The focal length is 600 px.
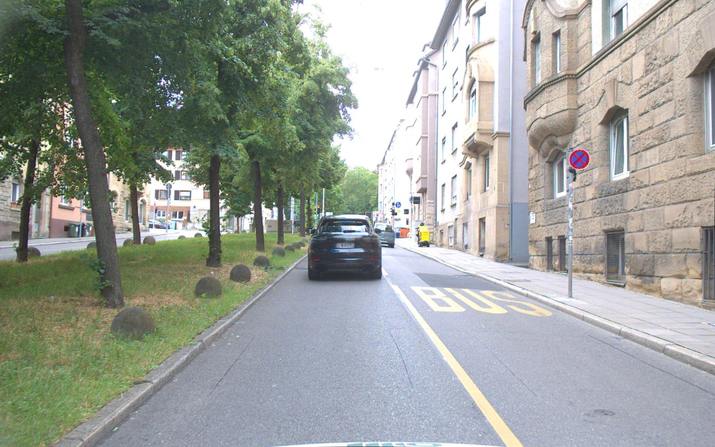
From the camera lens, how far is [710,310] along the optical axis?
10268 mm

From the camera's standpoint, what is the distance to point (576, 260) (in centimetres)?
1705

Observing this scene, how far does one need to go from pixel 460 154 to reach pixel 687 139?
78.6 feet

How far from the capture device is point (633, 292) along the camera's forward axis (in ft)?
42.7

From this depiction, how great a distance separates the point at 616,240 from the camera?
49.5 ft

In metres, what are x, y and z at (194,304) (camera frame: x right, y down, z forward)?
(-2.75, 1.32, 9.81)

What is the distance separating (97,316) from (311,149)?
14930mm

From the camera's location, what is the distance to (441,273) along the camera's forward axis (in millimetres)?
19038

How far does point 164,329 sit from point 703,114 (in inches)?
405

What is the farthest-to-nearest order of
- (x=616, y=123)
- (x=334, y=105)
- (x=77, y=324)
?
(x=334, y=105) > (x=616, y=123) > (x=77, y=324)

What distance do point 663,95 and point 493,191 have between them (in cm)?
1499

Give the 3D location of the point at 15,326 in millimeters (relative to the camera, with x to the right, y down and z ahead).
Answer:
(-4005, 1174, 6923)

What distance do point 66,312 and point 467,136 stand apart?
79.3 feet

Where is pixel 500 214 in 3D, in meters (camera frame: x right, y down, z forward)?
(5.99, -0.25, 26.31)

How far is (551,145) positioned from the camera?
1918 cm

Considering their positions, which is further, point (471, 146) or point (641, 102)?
point (471, 146)

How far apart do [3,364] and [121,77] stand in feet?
19.0

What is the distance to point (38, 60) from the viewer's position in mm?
9391

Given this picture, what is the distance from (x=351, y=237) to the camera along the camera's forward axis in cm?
1510

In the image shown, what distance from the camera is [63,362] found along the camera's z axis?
18.4 ft

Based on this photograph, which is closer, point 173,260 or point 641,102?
point 641,102

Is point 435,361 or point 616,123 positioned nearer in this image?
point 435,361

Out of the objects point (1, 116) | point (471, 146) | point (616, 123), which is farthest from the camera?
point (471, 146)
